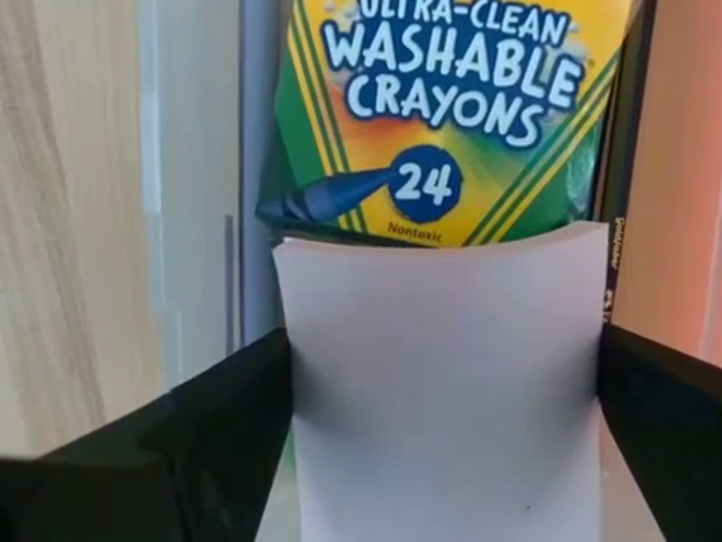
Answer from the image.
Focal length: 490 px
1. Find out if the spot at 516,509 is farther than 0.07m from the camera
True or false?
True
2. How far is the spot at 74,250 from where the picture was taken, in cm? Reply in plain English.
The camera sees the spot at 74,250 at a depth of 15.3cm.
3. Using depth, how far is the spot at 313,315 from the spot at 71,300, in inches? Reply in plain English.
distance from the spot at 313,315 to the spot at 71,300 is roughly 3.8in
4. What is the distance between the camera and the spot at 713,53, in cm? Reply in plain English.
Looking through the camera, the spot at 713,53 is about 11.8cm away.
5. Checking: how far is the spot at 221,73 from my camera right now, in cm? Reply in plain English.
Along the camera's viewing axis, the spot at 221,73 is 13.6cm out.
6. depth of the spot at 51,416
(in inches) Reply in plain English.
Measured from the camera, the spot at 51,416 is 6.4in away.
